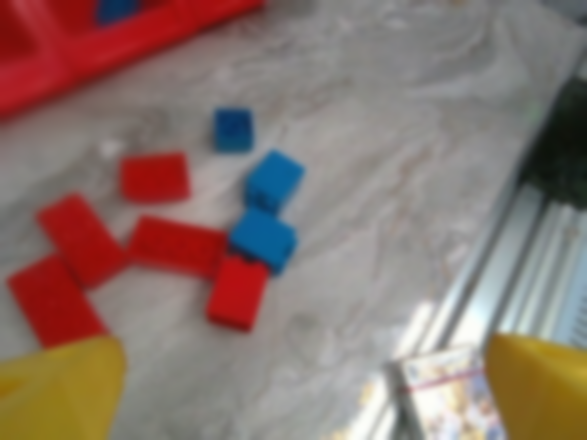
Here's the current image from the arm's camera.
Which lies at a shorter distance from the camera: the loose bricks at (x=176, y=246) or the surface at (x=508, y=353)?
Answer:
The surface at (x=508, y=353).
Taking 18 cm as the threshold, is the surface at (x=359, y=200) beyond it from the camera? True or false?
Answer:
True.
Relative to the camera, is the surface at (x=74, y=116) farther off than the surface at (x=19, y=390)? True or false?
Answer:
True.
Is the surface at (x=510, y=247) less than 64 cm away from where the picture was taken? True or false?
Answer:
True.
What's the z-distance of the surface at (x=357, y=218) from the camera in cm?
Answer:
Roughly 30.9 cm.
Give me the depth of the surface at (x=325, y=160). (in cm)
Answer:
Roughly 33.1 cm.
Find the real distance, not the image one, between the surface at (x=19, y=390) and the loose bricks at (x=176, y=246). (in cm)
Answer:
Roughly 19.0 cm.
